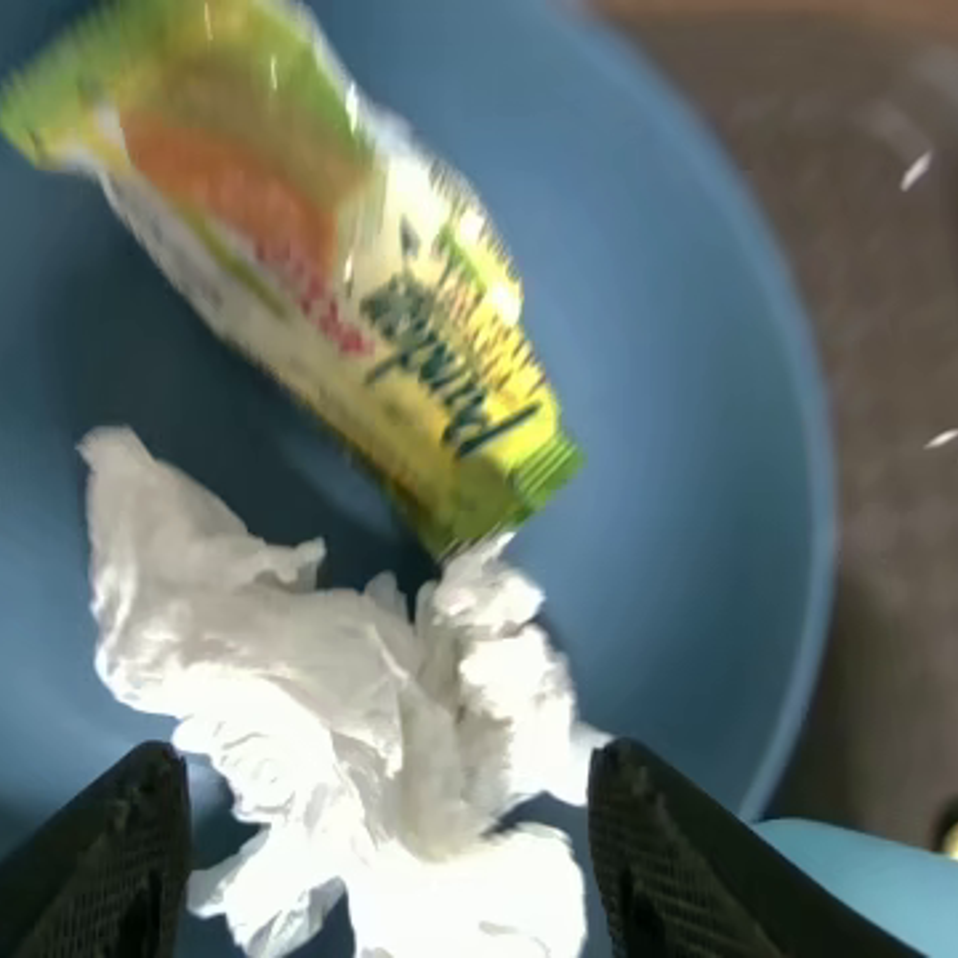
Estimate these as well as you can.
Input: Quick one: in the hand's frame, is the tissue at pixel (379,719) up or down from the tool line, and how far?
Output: 31 millimeters down.
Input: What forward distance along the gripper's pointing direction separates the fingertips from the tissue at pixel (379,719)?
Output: Approximately 46 millimeters.
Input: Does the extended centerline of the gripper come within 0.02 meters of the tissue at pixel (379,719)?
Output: No.
